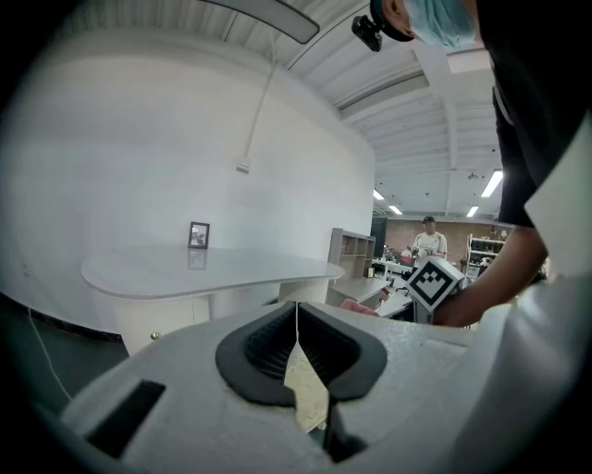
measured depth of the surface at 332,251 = 145.3 centimetres
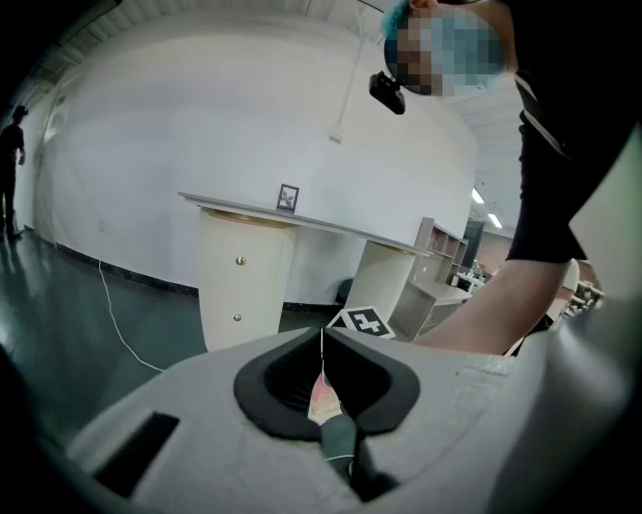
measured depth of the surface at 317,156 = 87.4 centimetres
